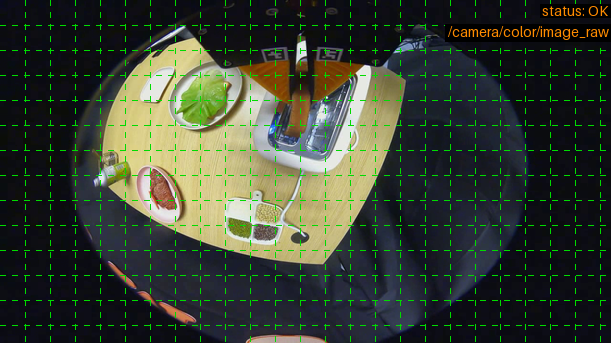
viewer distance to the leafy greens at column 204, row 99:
27.1 centimeters
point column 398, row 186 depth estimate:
66.5 centimeters
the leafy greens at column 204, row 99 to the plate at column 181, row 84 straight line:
12.1 centimeters
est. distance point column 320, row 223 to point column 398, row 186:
49.6 centimeters
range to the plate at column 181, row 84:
26.2 centimeters
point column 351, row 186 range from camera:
40.1 centimeters
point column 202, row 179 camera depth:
35.3 centimeters
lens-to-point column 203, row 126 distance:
28.6 centimeters
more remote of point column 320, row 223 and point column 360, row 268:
point column 360, row 268
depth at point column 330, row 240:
46.4 centimeters
